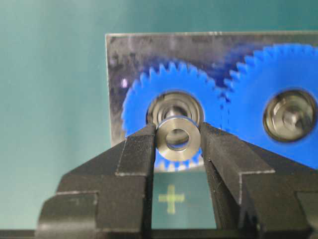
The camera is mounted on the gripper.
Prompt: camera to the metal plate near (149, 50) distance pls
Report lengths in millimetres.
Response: 225 millimetres

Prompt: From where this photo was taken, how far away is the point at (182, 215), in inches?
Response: 11.3 inches

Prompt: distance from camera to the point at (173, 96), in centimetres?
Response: 19.4 centimetres

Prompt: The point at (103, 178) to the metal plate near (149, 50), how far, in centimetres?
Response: 14.9 centimetres

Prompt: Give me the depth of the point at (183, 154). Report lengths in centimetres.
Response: 16.8 centimetres

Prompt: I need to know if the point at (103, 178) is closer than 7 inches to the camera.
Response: yes

